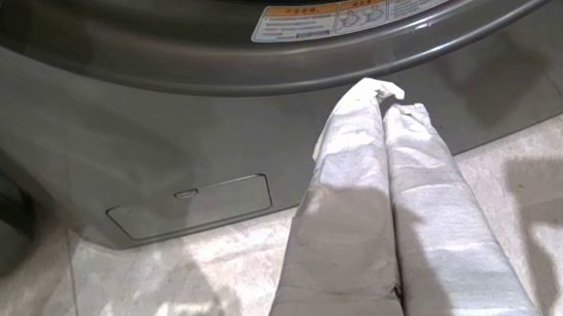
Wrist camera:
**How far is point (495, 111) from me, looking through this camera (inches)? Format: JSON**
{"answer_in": 28.0}

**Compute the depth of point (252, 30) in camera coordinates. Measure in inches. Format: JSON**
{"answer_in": 19.5}

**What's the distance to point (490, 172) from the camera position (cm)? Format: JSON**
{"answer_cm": 80.4}

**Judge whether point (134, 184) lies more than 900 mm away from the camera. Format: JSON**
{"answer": false}

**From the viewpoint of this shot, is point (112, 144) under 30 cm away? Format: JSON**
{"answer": false}

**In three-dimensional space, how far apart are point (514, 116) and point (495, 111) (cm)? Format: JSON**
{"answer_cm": 5.2}

